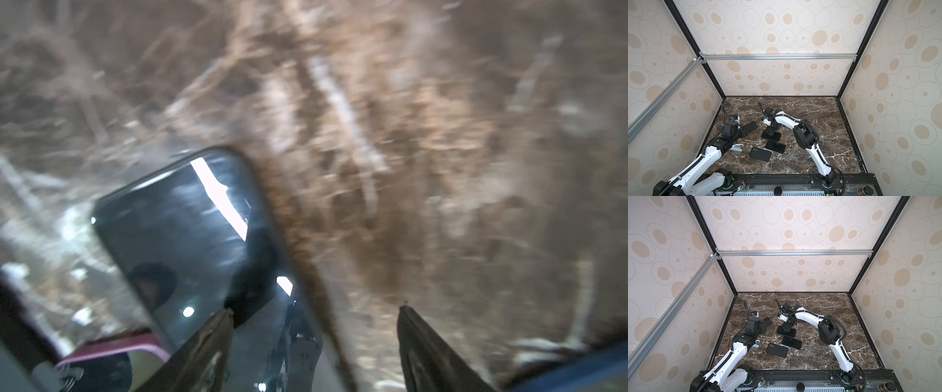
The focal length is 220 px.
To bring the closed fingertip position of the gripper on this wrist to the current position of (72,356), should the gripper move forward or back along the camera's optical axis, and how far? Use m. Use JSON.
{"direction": "forward", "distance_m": 0.021}

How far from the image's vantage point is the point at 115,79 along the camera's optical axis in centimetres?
8.6

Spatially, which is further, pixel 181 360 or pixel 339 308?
pixel 339 308

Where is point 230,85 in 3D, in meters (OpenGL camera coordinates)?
(-0.032, 0.039, -0.084)

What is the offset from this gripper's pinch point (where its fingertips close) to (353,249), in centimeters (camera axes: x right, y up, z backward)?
(1.8, 2.8, -0.2)

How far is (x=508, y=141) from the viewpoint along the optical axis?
0.082m

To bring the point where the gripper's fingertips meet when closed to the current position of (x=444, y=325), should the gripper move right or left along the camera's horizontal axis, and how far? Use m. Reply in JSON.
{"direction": "right", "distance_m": 0.062}

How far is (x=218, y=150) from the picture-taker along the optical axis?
0.293 feet

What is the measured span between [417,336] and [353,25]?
0.102 metres

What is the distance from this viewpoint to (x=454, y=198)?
0.088 meters

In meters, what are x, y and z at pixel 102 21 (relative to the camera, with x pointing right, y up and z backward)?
(-0.079, 0.060, -0.082)

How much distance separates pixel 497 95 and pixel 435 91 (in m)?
0.021

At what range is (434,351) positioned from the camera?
0.066 m

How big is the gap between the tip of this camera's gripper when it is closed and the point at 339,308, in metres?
0.016

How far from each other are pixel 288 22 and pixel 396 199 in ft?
0.242

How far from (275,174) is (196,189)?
32 millimetres

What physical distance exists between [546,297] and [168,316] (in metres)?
0.169

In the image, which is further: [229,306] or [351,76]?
[229,306]

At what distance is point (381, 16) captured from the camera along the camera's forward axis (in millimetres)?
75

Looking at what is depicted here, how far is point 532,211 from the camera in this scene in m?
0.087

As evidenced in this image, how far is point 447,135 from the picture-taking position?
0.082 metres

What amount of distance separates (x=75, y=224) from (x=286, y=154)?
10.7 cm

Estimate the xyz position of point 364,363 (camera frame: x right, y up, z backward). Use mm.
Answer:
(26, -80, -111)

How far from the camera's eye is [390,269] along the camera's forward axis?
9.8cm
